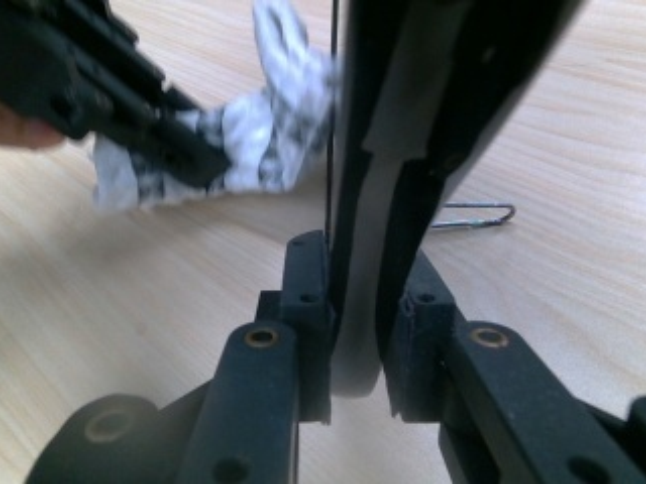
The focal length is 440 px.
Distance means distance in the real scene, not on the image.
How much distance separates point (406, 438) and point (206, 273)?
118 mm

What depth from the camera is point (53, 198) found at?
26.6cm

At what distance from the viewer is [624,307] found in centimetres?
17.4

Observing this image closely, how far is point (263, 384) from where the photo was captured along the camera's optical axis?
0.200ft

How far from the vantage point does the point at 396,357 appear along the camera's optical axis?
0.083 m

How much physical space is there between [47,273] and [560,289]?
0.825 feet

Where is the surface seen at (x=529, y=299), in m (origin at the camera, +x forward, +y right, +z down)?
(0.182, 0.085, 0.024)

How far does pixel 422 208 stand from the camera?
62 mm

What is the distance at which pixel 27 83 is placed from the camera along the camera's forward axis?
0.473 ft

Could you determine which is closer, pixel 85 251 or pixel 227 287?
pixel 227 287

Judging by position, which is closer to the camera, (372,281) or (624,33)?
(372,281)

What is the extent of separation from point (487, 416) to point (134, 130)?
0.164m

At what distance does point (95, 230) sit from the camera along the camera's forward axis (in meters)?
0.243

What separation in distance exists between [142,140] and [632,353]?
0.678 feet

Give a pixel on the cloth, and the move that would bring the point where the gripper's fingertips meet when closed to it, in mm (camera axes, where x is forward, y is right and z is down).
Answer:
(275, 132), offset (86, -27, -56)

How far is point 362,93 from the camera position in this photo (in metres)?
0.049

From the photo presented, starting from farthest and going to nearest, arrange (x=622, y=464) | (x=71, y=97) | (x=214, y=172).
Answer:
(x=214, y=172), (x=71, y=97), (x=622, y=464)

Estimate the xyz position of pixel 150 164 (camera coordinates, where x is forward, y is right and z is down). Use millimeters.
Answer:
(198, -79, -35)

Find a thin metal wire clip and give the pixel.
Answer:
(473, 214)
